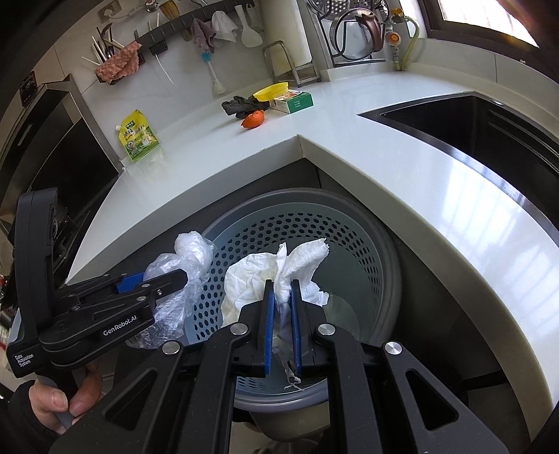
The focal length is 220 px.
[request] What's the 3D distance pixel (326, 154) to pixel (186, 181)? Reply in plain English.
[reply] roughly 193 mm
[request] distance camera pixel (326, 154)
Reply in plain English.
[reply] Its depth is about 213 mm.
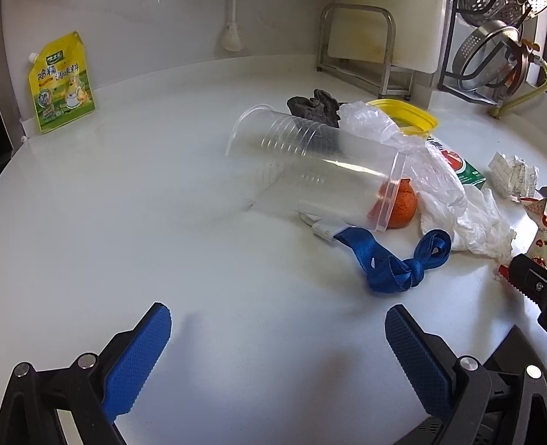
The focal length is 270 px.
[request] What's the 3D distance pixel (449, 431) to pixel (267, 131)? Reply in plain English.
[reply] roughly 155 mm
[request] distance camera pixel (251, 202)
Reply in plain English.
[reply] Its depth is about 196 mm.
